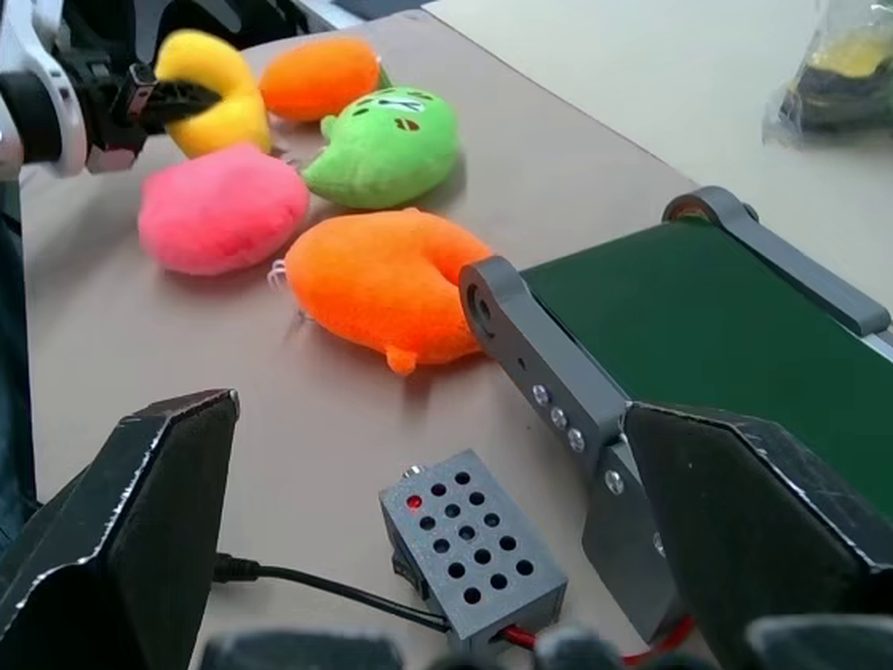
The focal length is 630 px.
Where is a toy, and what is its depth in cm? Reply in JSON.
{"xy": [392, 147], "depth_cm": 36.8}
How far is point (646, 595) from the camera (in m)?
0.202
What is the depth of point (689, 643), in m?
0.208
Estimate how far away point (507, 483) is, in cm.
25.5
